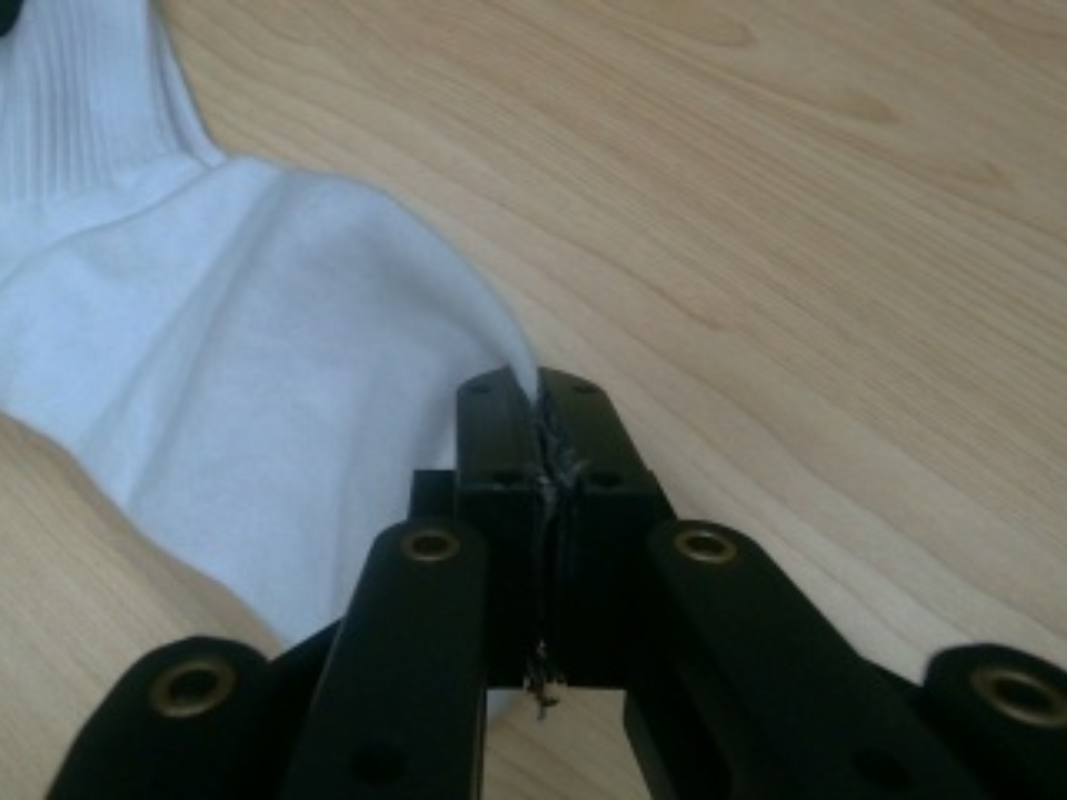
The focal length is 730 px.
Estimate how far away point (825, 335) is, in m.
0.194
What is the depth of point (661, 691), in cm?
7.2
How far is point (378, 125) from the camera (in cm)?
22.1
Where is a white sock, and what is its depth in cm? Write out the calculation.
Location: (191, 301)
Opposite edges: (51, 434), (268, 163)
Size in pixels = sqrt((268 - 51)^2 + (434 - 163)^2) = 347 px
Real size ≈ 9.2 cm
Distance from the camera = focal length * real size / size in pixels = 730 * 9.2 / 347 = 19.4 cm
